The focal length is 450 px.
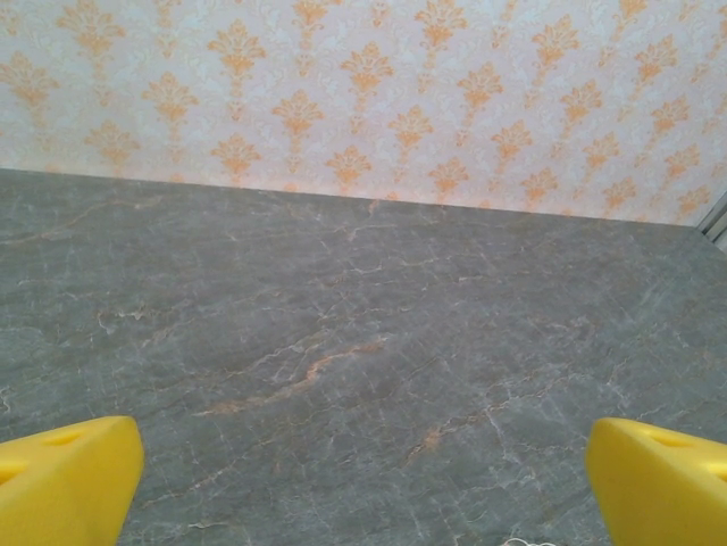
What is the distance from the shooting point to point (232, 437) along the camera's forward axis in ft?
1.08

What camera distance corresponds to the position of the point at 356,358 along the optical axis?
40.5 centimetres

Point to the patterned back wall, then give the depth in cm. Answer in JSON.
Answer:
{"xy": [364, 92], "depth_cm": 52.5}

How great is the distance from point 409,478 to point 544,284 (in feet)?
1.02

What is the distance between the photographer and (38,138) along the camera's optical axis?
0.50 meters

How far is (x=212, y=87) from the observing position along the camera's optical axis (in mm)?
496

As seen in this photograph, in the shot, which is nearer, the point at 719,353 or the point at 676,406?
the point at 676,406

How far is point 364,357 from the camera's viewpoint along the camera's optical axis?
408 mm

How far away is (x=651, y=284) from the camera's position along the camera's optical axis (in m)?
0.58

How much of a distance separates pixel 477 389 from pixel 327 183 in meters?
0.33

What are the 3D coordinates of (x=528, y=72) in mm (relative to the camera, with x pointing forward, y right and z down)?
(537, 207, -244)

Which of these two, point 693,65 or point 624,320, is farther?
point 693,65

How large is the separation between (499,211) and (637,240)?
0.715 feet

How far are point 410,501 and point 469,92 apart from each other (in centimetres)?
45.6

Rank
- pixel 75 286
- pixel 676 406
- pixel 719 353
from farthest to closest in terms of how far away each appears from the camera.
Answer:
pixel 719 353 → pixel 676 406 → pixel 75 286

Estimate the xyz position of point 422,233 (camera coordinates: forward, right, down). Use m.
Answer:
(0.569, 0.081, -0.051)

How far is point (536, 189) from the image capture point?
655 millimetres

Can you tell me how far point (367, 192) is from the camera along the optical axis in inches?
24.25
